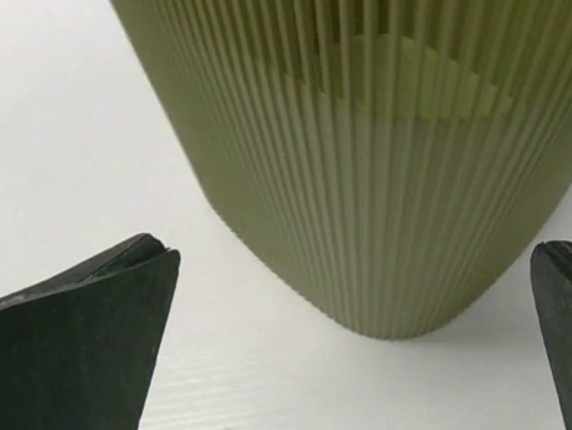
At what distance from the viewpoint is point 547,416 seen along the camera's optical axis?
0.31 m

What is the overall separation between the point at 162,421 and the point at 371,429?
0.10 meters

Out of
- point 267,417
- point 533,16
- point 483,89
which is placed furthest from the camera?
point 267,417

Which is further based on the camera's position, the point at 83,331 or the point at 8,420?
the point at 83,331

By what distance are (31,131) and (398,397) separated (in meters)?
0.29

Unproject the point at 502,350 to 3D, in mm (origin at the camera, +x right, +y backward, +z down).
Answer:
(117, -331, 73)

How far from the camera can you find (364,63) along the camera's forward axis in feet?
0.51

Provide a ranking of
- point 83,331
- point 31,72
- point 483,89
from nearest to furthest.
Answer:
point 83,331, point 483,89, point 31,72

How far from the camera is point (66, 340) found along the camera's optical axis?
0.10 meters

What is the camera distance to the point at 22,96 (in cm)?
45.4

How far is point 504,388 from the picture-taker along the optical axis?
1.051ft

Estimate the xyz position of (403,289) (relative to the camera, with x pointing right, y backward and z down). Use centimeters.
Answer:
(5.3, -27.6, 3.3)

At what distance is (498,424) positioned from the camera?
1.023ft

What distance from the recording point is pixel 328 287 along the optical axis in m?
0.31

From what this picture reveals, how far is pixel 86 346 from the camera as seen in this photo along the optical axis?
4.32 inches

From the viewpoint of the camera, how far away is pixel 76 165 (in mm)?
419

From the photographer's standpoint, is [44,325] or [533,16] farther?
[533,16]

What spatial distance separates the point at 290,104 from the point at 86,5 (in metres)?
0.38

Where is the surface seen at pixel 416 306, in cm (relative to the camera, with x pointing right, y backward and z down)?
(6.3, -29.7, 4.3)

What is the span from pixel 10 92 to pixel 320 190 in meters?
0.32

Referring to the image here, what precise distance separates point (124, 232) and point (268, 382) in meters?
0.13

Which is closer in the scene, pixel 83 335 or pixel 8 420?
pixel 8 420

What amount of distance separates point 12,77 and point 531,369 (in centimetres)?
39.5
